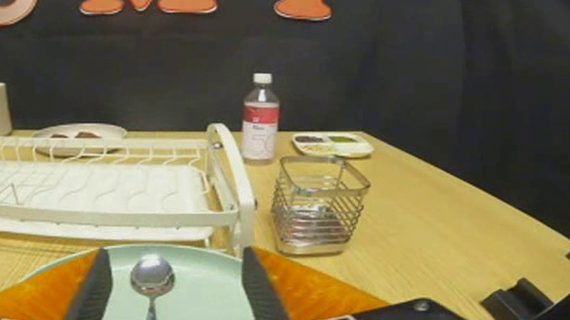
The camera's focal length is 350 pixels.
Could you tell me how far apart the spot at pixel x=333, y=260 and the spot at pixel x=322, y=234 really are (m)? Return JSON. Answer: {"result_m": 0.033}
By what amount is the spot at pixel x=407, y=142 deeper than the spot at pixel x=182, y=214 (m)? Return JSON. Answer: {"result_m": 0.746}
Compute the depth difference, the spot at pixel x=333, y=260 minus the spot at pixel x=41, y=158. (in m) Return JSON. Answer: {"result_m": -0.195}
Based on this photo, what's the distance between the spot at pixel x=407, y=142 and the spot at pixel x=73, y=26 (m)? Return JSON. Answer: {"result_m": 1.008}
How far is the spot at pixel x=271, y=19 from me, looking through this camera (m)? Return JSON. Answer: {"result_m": 0.833}
